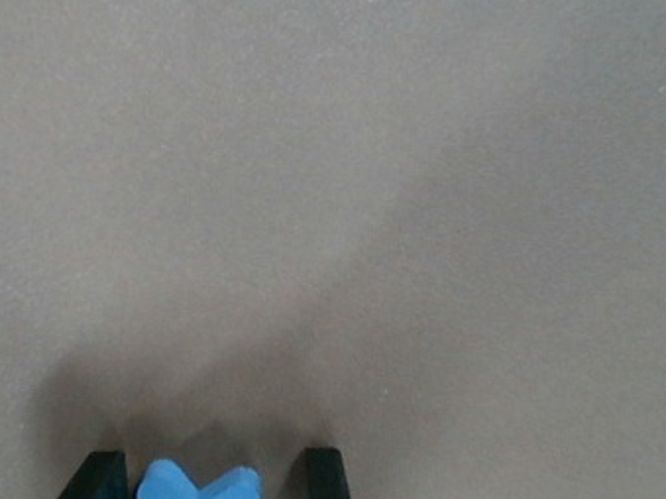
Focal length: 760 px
I'd like the distance from the camera to the surface at x=289, y=203. Report lengths in inches. Return JSON.
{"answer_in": 5.9}
What's the camera depth reading for the surface at x=77, y=20 in inches? Return JSON.
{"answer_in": 5.6}
Estimate the distance from the camera to the surface at x=637, y=26. Report lengths in inches. Return JSON.
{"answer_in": 6.1}
